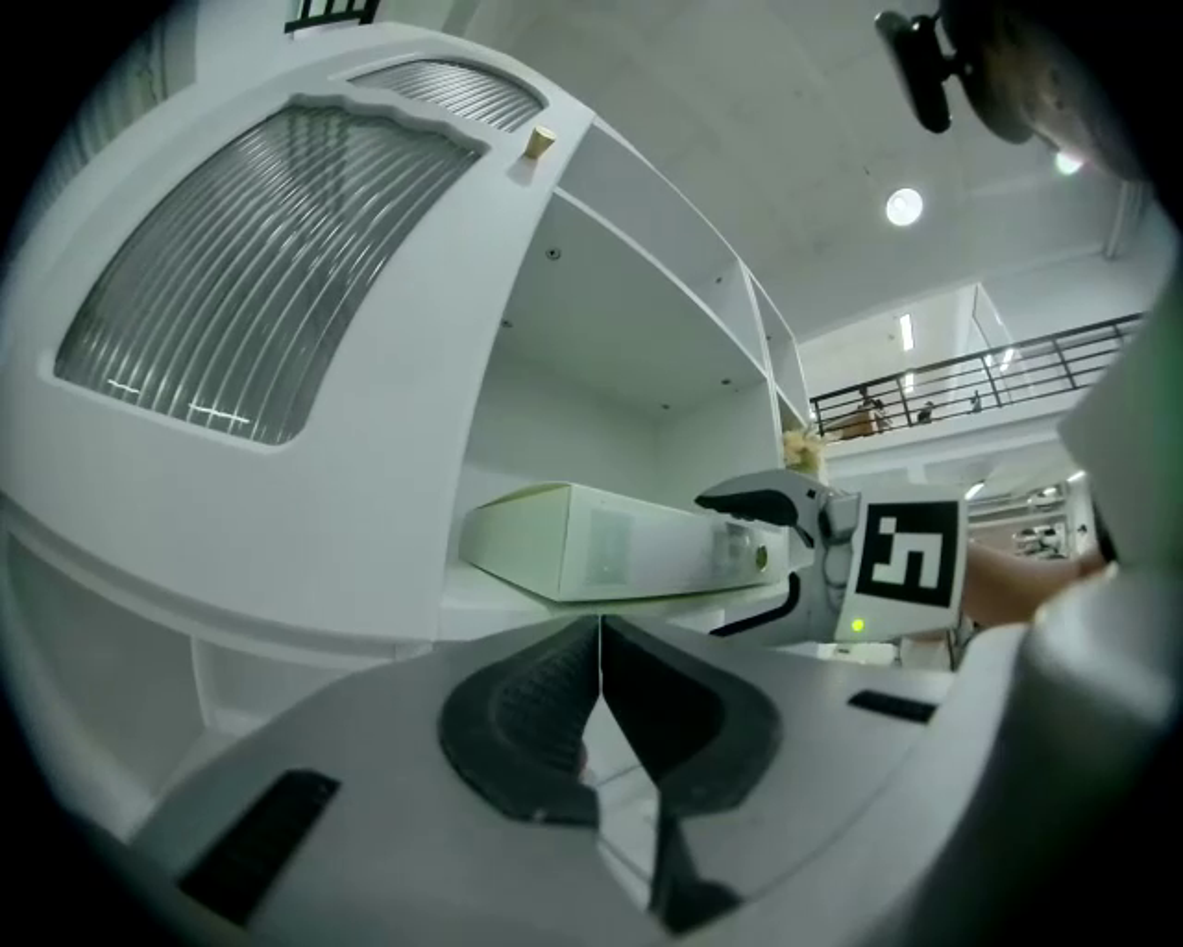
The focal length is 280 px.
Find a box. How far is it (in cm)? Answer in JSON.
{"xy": [594, 542], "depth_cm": 13.8}
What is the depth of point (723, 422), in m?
0.437
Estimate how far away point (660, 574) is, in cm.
16.3
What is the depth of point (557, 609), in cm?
13.8
